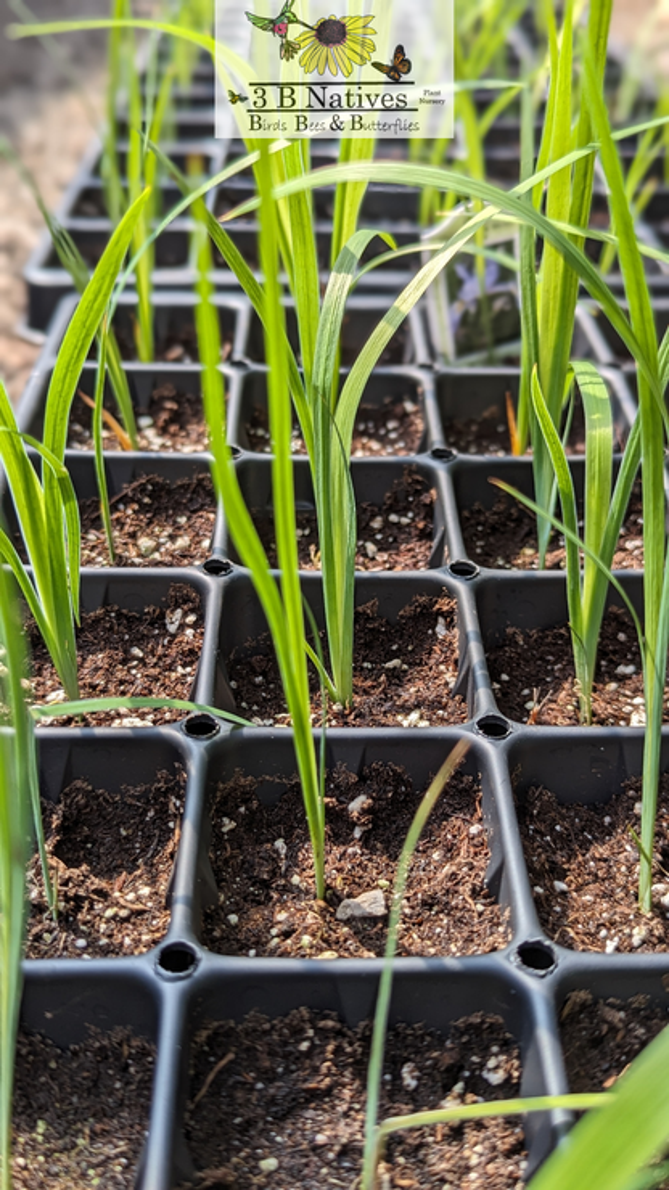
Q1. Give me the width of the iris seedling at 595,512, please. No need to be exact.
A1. ~3 cm

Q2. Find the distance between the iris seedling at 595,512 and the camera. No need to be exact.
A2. ~30 cm

